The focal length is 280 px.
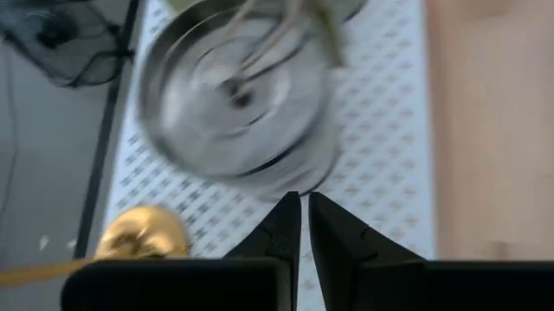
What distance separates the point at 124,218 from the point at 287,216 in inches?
5.96

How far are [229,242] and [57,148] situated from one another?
1754mm

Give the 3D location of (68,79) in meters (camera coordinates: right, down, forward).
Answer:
(-1.111, -0.415, 1.464)

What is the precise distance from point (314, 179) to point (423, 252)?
0.072m

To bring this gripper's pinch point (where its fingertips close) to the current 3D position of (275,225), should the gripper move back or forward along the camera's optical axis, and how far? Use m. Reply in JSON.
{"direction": "back", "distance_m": 0.034}

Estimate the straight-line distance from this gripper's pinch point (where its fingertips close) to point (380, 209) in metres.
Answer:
0.070

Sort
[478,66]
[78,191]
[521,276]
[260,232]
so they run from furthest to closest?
[78,191] → [478,66] → [260,232] → [521,276]

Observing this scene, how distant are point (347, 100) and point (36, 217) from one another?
71.23 inches

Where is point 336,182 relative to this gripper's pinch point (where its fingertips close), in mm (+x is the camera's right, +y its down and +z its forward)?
(24, -4, 60)

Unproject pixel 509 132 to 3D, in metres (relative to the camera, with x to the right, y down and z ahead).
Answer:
(0.230, -0.026, 0.278)

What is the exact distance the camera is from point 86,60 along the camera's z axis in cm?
137.6

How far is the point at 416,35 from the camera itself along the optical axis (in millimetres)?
179

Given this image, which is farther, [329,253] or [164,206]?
[164,206]

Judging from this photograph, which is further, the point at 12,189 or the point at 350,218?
the point at 12,189

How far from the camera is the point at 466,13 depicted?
31.5cm

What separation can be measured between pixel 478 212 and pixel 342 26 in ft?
0.721

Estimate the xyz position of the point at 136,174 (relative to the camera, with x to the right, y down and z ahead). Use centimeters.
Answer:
(-10.4, 1.2, 20.3)

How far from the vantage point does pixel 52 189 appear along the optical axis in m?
1.434

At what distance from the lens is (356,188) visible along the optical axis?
0.166 m

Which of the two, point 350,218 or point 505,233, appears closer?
point 350,218

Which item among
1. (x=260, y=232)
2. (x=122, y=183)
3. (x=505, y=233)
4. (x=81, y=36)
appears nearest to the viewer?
(x=260, y=232)

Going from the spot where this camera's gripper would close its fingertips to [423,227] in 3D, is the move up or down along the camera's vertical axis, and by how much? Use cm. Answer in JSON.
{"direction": "down", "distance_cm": 1.9}

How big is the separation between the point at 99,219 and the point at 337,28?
4.936 feet

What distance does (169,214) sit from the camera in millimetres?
187

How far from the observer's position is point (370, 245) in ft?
0.211

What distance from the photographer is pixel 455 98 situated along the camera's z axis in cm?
29.7

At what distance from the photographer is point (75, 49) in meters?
1.306
